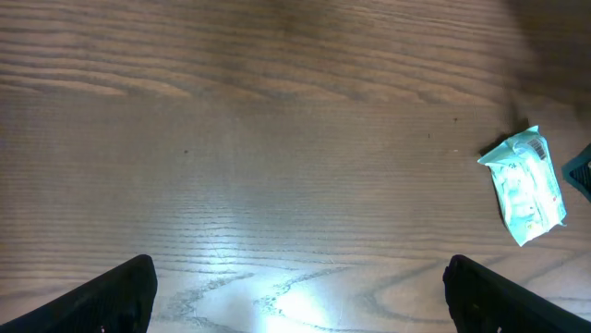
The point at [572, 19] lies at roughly 14 inches from the camera.
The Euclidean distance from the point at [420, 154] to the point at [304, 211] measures 6 inches.
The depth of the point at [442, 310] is 14 inches.
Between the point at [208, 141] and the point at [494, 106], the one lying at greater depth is the point at [494, 106].
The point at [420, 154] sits 13 inches from the camera.
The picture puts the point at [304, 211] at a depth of 13 inches.
